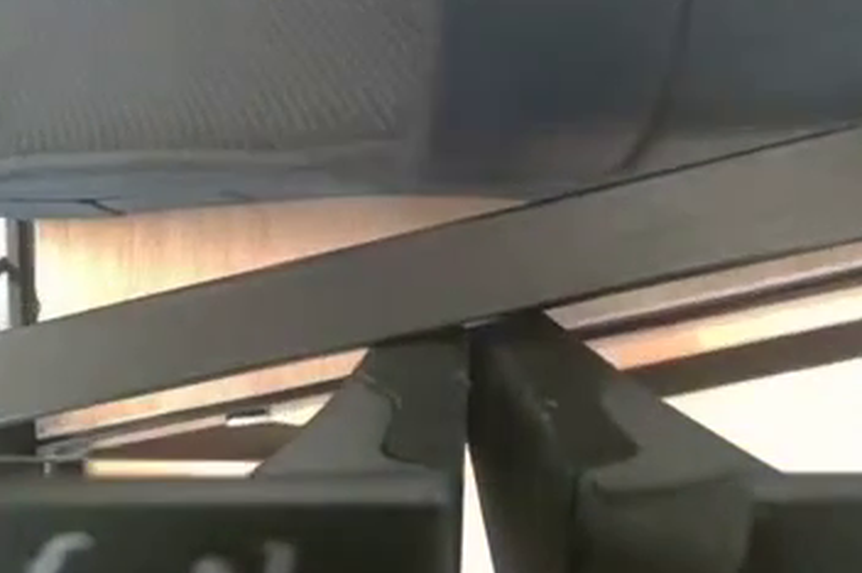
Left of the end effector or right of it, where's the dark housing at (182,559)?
left
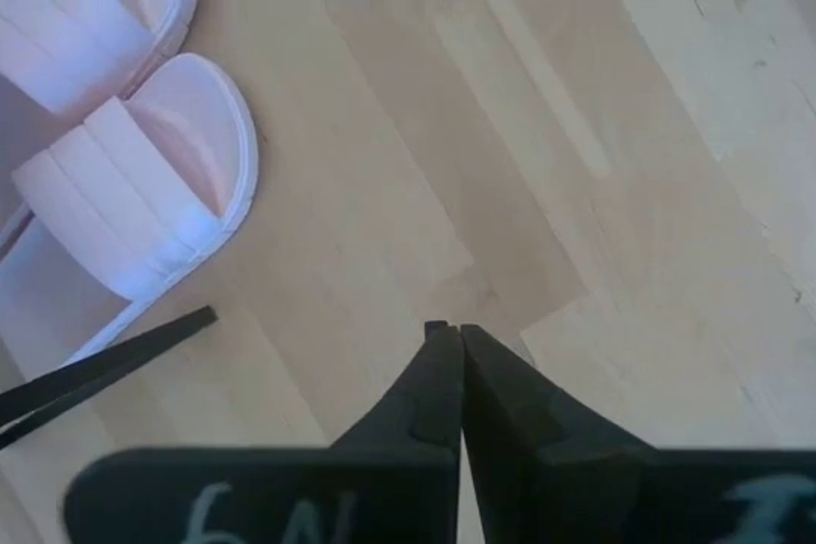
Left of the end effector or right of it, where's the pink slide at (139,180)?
left
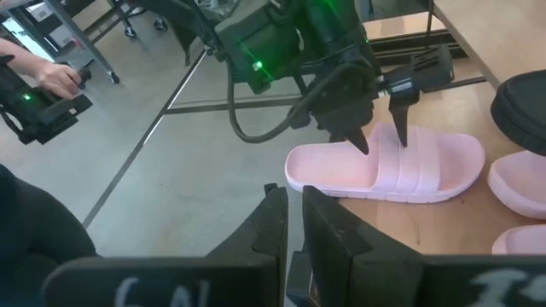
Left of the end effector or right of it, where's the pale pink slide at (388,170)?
right
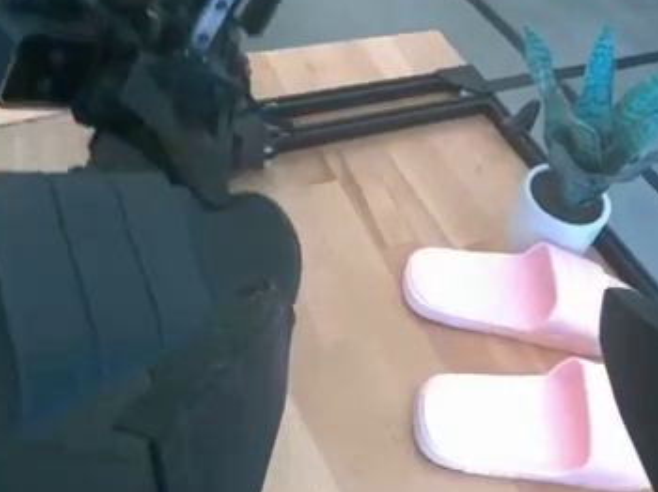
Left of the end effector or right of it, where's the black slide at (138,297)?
left
